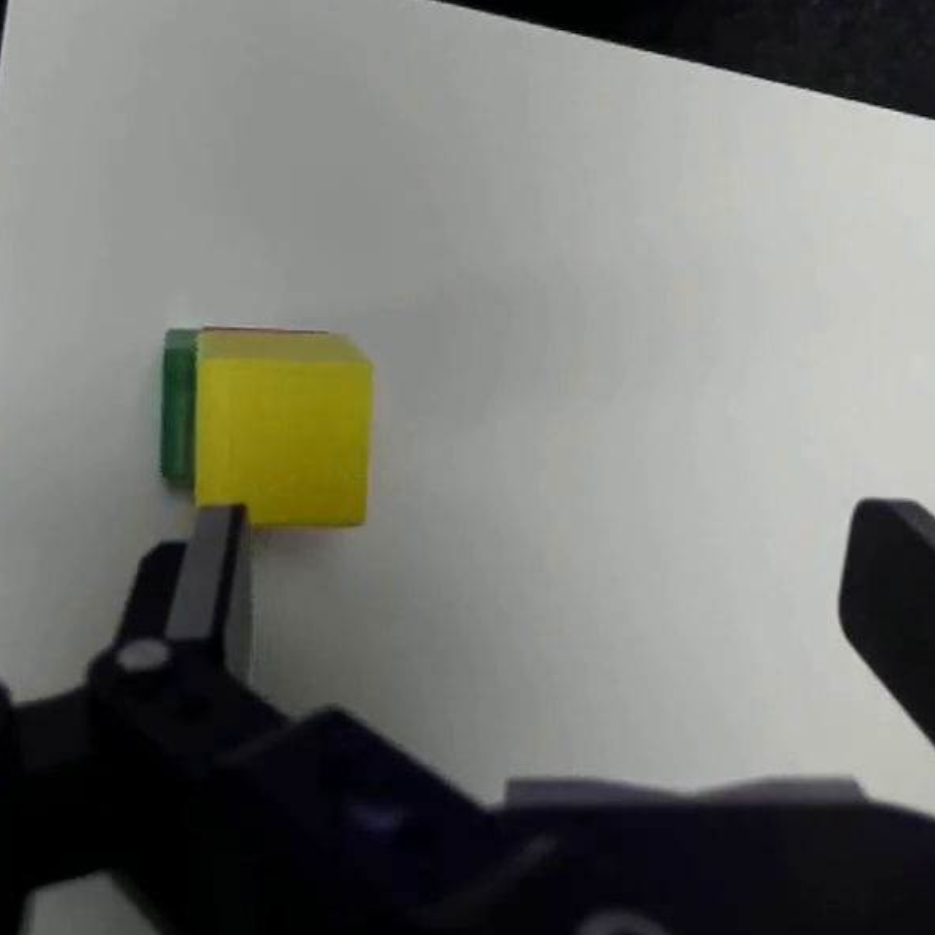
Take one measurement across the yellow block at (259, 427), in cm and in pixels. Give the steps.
Actual size ~ 4.9 cm
Endpoints: (195, 425), (369, 431)
Size in pixels = sqrt((369 - 195)**2 + (431 - 425)**2) = 174 px
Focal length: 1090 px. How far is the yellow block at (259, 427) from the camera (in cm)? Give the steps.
Depth = focal length * actual size / size in pixels = 1090 * 4.9 / 174 = 30.7 cm
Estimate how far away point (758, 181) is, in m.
0.464
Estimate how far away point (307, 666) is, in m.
0.490
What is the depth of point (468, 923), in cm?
7.2
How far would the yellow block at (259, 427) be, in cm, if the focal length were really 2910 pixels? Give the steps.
Depth = focal length * actual size / size in pixels = 2910 * 4.9 / 174 = 81.9 cm
